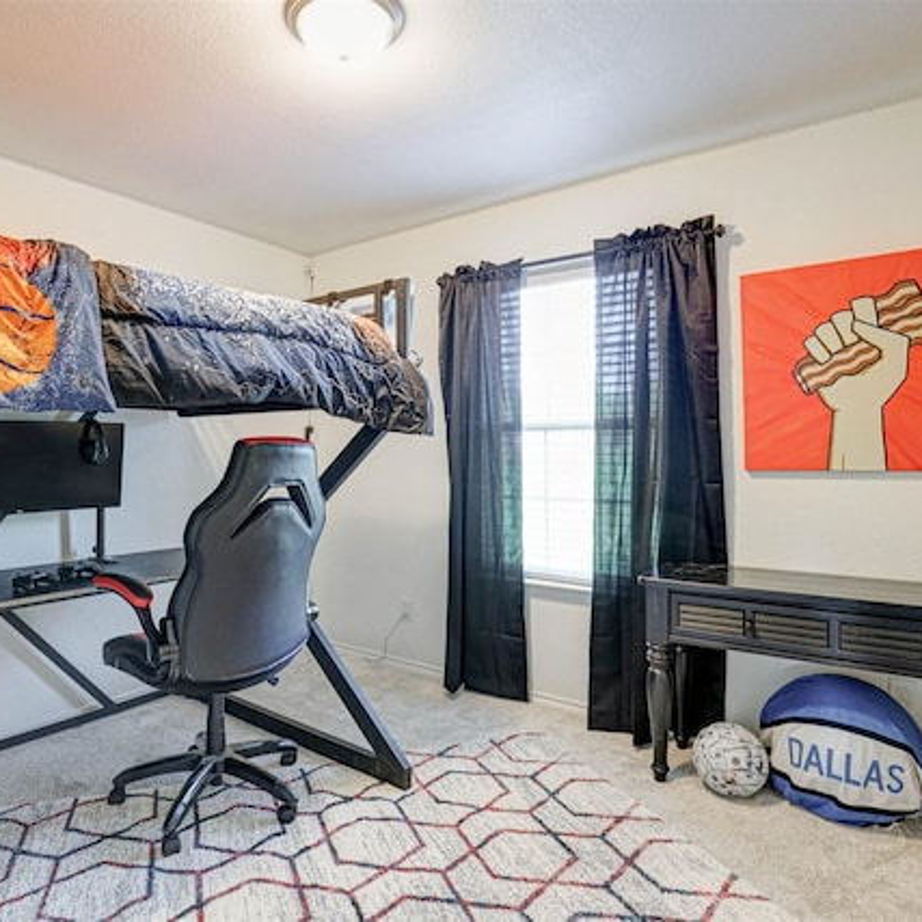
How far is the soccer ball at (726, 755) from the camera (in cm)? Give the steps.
Opposite edges: (692, 760), (769, 760)
Real span ≈ 27.7 cm
Span in the image = 769 − 692 = 77 px
Focal length ≈ 650 px
Depth = focal length × real span / span in the image = 650 × 27.7 / 77 = 233.8 cm
